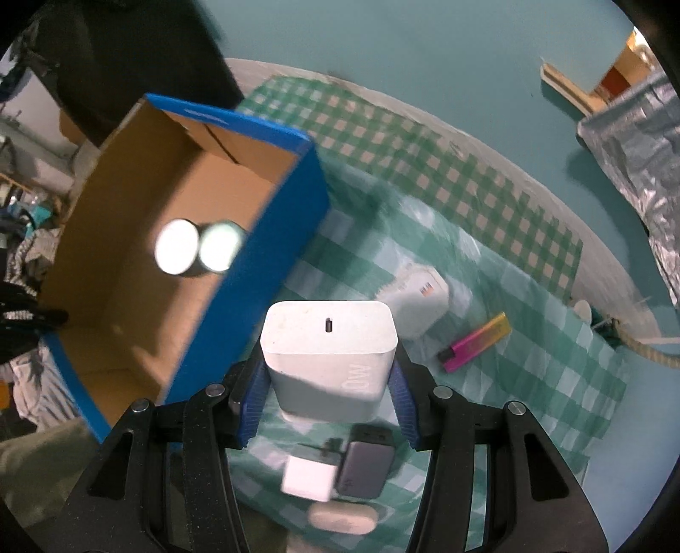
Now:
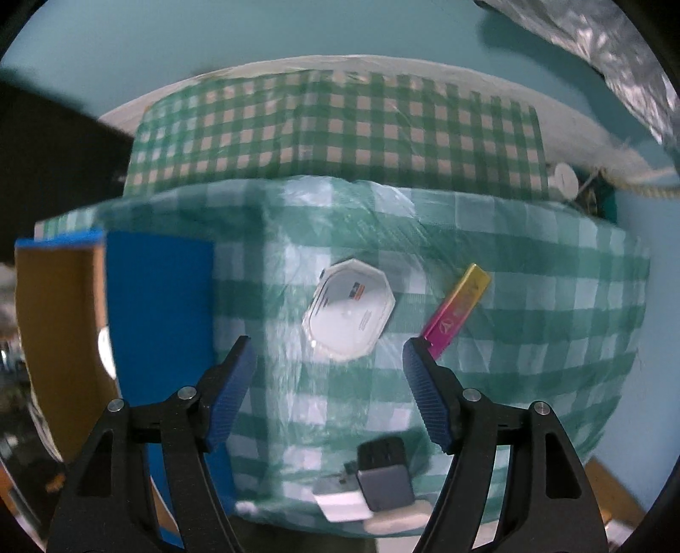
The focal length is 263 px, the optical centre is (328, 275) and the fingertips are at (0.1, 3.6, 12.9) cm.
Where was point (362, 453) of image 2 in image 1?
[357, 431]
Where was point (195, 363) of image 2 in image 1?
[262, 290]
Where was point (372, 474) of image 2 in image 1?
[365, 448]
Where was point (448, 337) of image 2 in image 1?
[467, 357]
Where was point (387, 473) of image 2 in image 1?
[379, 452]
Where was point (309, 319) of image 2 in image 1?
[385, 293]
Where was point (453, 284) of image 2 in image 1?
[484, 321]
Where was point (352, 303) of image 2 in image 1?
[420, 297]
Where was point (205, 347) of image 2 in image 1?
[277, 277]
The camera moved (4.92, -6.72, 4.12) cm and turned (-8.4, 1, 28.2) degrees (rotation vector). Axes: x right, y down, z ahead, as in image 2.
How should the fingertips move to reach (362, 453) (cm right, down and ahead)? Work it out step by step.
Match in image 1: (357, 431)
Lens distortion: too large to triangulate
Depth ≈ 18.1 cm
Right of the camera ≈ 2.8 cm
Down from the camera ≈ 14.7 cm
Offset = (right, down, depth) - fingertips = (2.8, 14.7, 18.1) - (0.1, 3.6, 12.9) = (2.7, 11.1, 5.2) cm
Between the fingers? no
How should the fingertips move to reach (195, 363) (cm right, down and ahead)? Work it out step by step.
Match in image 1: (262, 290)
Lens distortion: too large to triangulate
Depth ≈ 17.1 cm
Right of the camera ≈ -10.0 cm
Down from the camera ≈ 6.6 cm
Offset = (right, down, depth) - fingertips = (-10.0, 6.6, 17.1) - (0.1, 3.6, 12.9) = (-10.1, 3.0, 4.2) cm
Between the fingers? no
